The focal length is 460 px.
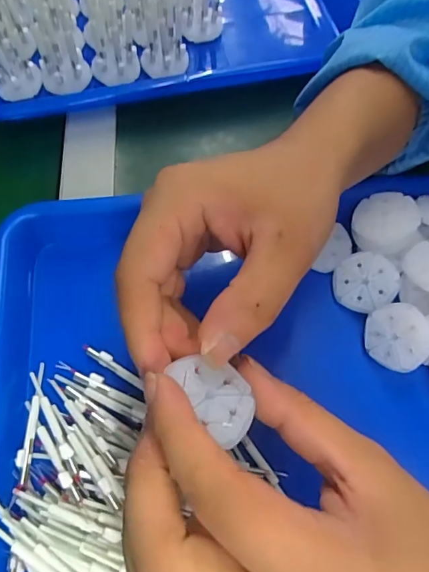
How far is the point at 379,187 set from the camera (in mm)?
307

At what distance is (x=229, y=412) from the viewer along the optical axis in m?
0.18

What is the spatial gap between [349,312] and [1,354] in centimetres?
21.6

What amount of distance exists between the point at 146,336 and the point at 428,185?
23.2cm

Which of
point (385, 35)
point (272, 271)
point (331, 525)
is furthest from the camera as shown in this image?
point (385, 35)

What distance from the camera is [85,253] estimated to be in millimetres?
294

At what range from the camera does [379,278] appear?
29.2 cm

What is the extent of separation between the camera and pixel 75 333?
0.29 meters

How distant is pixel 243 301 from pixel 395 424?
0.519 feet

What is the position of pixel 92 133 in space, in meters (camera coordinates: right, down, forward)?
(-0.097, -0.119, 0.351)

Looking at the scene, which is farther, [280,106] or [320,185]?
[280,106]

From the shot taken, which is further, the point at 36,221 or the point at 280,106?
the point at 280,106

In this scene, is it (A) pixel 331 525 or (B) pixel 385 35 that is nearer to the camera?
(A) pixel 331 525

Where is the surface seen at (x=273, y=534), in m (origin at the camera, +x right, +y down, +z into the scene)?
(0.016, 0.072, 0.136)

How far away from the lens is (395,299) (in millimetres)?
291

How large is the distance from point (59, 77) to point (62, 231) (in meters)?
0.14

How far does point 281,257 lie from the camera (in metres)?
0.19

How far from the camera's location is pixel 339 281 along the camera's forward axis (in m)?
0.30

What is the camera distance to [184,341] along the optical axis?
0.20 metres

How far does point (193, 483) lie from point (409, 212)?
0.737ft

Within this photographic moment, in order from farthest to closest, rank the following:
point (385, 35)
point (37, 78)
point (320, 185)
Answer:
point (37, 78) → point (385, 35) → point (320, 185)

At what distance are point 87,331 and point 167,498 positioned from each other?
15.4cm

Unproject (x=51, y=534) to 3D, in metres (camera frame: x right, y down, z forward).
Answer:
(-0.080, 0.121, 0.220)
